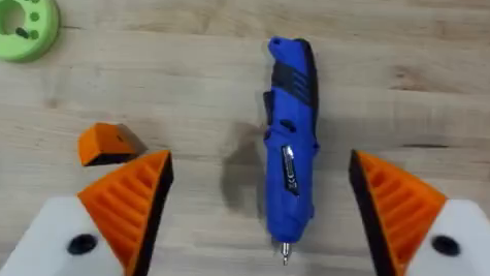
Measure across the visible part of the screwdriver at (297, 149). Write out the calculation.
Physical size: about 5.2 cm
Opposite edges: (265, 149), (317, 149)
Size in pixels = 317 - 265 = 52 px
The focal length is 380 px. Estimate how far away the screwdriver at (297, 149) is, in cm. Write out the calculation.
Depth = focal length * physical size / size in pixels = 380 * 5.2 / 52 = 38.0 cm
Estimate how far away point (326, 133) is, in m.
0.41
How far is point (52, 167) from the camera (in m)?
0.41
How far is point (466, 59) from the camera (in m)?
0.41
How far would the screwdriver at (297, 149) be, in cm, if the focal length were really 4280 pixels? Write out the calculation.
Depth = focal length * physical size / size in pixels = 4280 * 5.2 / 52 = 428.0 cm
